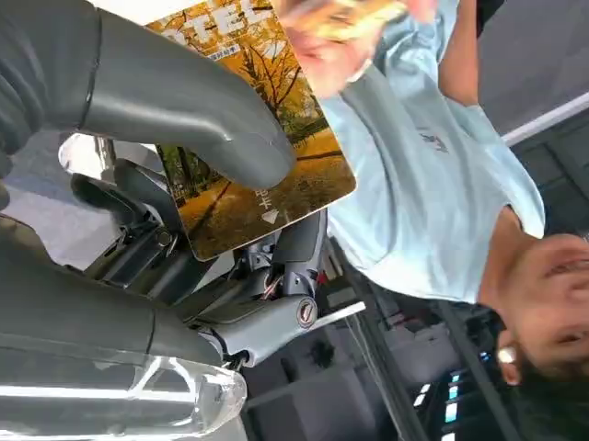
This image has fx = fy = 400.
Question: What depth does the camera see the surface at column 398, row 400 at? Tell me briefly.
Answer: Looks like 292.5 cm.

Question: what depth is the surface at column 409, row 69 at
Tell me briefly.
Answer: 63.2 cm.

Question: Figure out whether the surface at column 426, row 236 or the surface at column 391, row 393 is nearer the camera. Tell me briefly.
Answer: the surface at column 426, row 236

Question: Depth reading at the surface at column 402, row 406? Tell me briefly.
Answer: Looks like 291.4 cm.

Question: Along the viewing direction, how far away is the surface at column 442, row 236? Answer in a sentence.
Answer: The depth is 50.9 cm.

